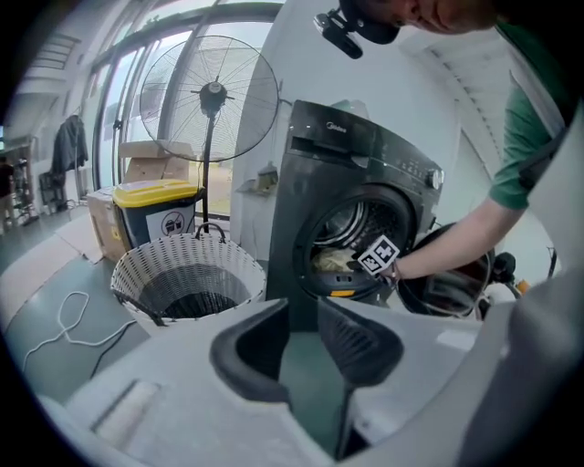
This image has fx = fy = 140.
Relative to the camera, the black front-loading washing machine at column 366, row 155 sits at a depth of 28.9 cm.
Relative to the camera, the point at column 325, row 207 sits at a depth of 33.3 cm.
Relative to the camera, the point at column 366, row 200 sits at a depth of 33.8 cm.
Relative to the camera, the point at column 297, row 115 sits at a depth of 25.2 cm.
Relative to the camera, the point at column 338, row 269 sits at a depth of 49.8 cm.
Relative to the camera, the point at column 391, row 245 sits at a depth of 31.6 cm.
